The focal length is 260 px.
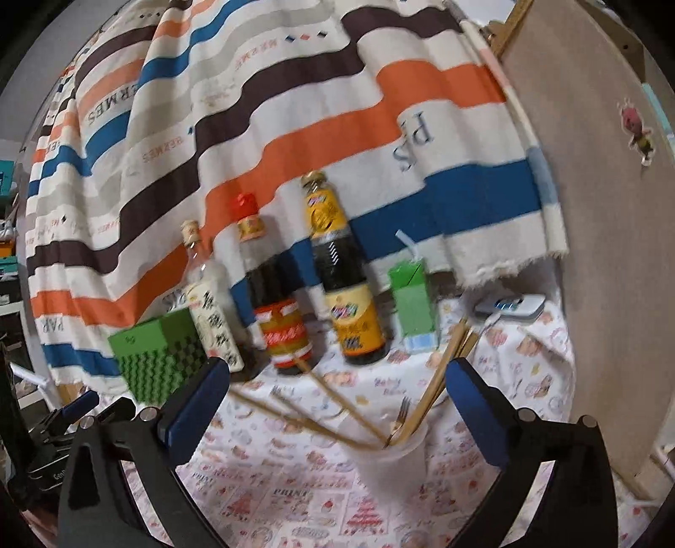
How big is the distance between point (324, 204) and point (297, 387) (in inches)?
8.99

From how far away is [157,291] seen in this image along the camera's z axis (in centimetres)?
41.8

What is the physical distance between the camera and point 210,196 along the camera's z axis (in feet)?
1.122

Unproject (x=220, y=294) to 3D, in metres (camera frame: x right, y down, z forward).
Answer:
(-0.168, 0.015, 0.345)

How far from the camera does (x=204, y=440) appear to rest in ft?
1.136

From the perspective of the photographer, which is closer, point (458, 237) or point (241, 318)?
point (458, 237)

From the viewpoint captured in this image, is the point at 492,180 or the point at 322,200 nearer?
the point at 492,180

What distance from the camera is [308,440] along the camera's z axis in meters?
0.319

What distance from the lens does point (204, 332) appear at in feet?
1.134

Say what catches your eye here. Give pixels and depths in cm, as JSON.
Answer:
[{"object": "cup", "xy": [392, 462], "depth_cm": 20.2}]

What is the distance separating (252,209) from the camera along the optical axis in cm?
32.8

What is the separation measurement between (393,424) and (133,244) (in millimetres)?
499

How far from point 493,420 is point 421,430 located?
7.44 inches

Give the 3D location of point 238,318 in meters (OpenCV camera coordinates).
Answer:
(-0.152, 0.053, 0.371)

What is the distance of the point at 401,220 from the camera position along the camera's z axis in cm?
33.0

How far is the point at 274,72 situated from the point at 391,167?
0.229 metres

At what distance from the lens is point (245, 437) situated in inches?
13.11

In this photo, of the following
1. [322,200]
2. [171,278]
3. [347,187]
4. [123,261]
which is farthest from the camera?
[171,278]
